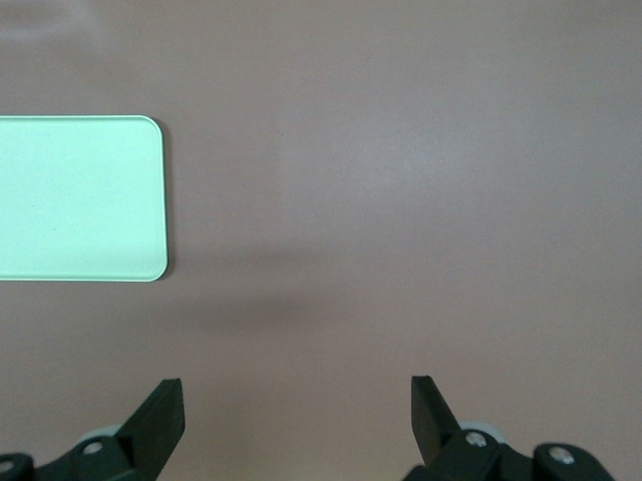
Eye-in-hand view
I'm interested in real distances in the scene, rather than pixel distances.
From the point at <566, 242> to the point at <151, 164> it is 67.3 cm.
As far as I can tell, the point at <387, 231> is 62.3 cm from the camera.
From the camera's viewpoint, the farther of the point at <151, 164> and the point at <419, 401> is the point at <151, 164>.
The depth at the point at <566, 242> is 61.3 cm.
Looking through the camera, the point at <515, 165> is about 60.3 cm away.
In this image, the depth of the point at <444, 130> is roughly 60.0 cm.
